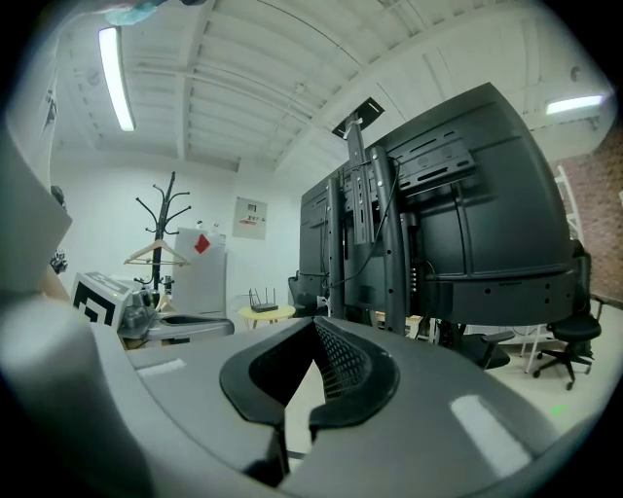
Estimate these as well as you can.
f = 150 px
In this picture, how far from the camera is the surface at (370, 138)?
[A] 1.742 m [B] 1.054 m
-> A
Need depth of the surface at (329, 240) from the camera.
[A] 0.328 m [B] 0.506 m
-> B
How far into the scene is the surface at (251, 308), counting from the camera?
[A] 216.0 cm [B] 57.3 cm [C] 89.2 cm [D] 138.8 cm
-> D
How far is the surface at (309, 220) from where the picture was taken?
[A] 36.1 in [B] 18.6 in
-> A
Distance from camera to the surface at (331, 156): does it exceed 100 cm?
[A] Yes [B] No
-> A
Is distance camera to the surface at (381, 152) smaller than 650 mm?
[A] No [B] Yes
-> B
